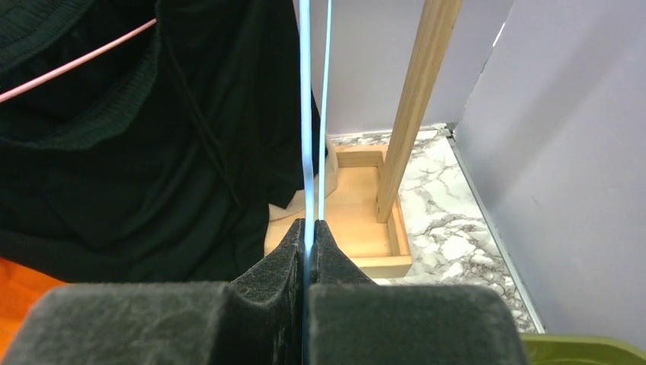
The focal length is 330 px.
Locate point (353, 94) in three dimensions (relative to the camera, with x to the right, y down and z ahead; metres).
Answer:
(0.054, -0.173, 0.634)

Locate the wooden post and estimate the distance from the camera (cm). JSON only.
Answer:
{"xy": [419, 99], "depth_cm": 35.6}

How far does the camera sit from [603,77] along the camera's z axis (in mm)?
392

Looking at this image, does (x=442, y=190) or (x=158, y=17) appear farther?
(x=442, y=190)

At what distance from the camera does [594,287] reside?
438 mm

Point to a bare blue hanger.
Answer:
[307,114]

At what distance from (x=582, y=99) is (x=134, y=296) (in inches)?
21.23

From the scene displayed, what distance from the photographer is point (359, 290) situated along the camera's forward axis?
0.111ft

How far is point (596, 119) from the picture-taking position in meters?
0.407

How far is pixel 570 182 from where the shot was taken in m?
0.457

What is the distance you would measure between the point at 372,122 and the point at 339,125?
0.070 meters

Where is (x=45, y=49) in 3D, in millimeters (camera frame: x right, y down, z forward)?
(-212, -103, 248)

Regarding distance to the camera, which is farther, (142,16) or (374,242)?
(374,242)

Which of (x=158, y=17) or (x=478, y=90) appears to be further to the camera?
(x=478, y=90)

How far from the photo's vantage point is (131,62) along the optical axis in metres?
0.298

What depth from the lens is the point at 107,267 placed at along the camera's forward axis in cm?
37.1

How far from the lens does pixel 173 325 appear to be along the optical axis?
3.2cm

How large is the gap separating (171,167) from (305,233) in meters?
0.323

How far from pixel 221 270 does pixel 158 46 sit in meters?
0.311
